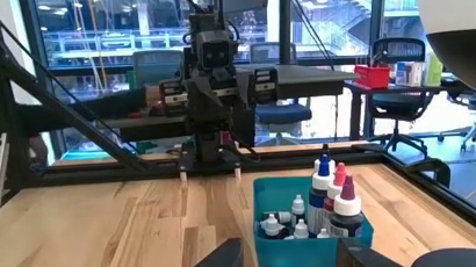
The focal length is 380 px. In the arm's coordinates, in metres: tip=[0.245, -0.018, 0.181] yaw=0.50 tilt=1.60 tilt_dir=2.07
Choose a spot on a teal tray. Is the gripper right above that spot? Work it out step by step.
Teal tray: pixel (294, 261)
Going straight down, the gripper lands: below the picture
Gap right in the picture ≈ 0.020 m
Gap up in the picture ≈ 0.243 m
Picture right, in the arm's axes = (cos(yaw), sin(yaw)) = (cos(0.50), sin(0.50)) = (0.878, 0.479)
Picture up, in the arm's axes = (-sin(yaw), cos(yaw)) = (-0.479, 0.878)
Move = gap right * picture right + gap up * picture up = 0.020 * (0.878, 0.479) + 0.243 * (-0.479, 0.878) = (-0.099, 0.223) m
Target = tip + move = (0.245, -0.018) + (-0.099, 0.223) = (0.146, 0.205) m
Distance to move = sqrt((-0.099)^2 + 0.223^2) = 0.244 m
Lined up (within 0.02 m)? 0.244 >= 0.02, so no
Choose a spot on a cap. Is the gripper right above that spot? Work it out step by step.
Cap: pixel (348, 204)
Going straight down, the gripper lands: below the picture
Gap right in the picture ≈ 0.077 m
Gap up in the picture ≈ 0.258 m
Picture right, in the arm's axes = (cos(yaw), sin(yaw)) = (cos(0.50), sin(0.50)) = (0.878, 0.479)
Picture up, in the arm's axes = (-sin(yaw), cos(yaw)) = (-0.479, 0.878)
Move = gap right * picture right + gap up * picture up = 0.077 * (0.878, 0.479) + 0.258 * (-0.479, 0.878) = (-0.056, 0.263) m
Target = tip + move = (0.245, -0.018) + (-0.056, 0.263) = (0.189, 0.245) m
Distance to move = sqrt((-0.056)^2 + 0.263^2) = 0.269 m
Lined up (within 0.02 m)? 0.269 >= 0.02, so no
